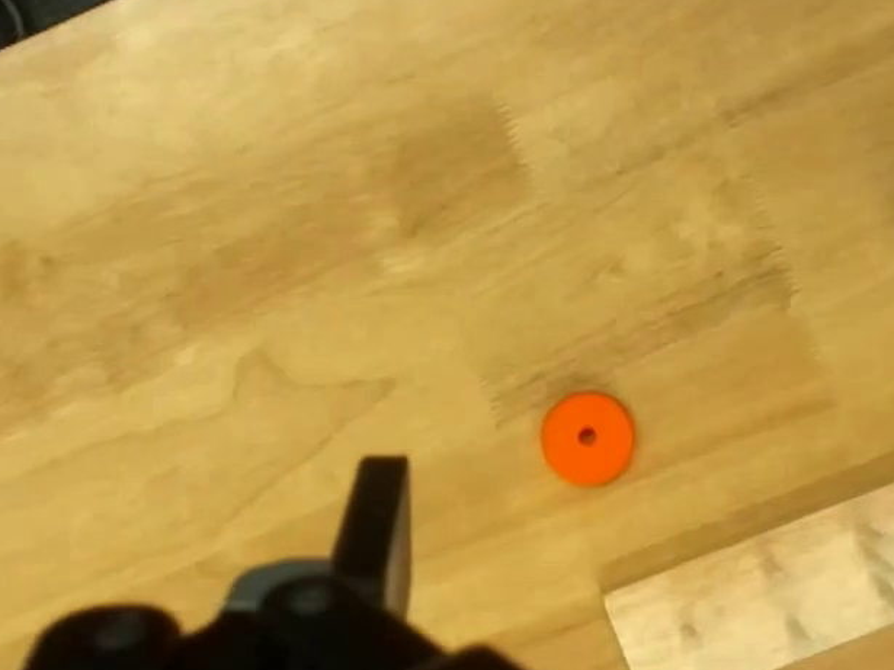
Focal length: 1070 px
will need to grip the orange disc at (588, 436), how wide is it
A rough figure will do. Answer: 4 cm
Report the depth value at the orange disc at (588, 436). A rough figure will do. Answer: 44 cm
